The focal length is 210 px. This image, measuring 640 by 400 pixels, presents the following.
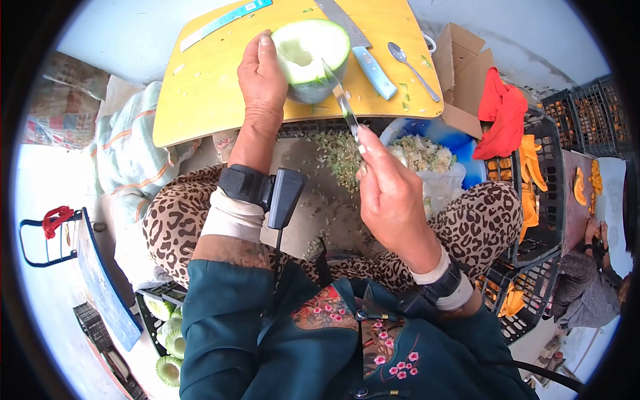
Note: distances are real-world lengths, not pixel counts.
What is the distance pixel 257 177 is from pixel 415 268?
20.4 cm

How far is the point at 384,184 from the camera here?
7.24 inches

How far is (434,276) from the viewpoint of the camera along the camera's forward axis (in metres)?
0.209

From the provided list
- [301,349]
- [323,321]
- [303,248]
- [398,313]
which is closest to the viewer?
[301,349]

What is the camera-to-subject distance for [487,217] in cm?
22.9

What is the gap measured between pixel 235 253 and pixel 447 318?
28.2 centimetres

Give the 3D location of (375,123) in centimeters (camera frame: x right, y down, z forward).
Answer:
(12.1, -21.1, 48.2)

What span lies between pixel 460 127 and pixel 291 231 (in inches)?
21.88

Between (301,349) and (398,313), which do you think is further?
(398,313)

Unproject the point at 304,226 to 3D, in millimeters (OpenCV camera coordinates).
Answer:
(-70, 64, 625)

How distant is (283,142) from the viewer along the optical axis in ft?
1.988

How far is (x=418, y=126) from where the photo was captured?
0.513 meters

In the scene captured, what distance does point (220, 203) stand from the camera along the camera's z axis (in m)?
0.193

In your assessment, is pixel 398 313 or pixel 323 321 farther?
pixel 398 313

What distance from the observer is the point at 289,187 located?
0.221 metres

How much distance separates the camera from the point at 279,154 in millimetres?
606

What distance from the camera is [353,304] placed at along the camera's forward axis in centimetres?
22.1

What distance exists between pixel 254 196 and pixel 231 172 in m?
0.036

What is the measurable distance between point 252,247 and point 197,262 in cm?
6.6

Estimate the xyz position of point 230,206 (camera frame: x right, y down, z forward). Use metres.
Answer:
(-0.099, 0.001, 0.192)

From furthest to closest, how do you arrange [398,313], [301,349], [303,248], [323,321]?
[303,248] > [398,313] > [323,321] > [301,349]

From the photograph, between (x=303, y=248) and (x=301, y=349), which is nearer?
(x=301, y=349)

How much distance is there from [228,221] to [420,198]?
0.644ft
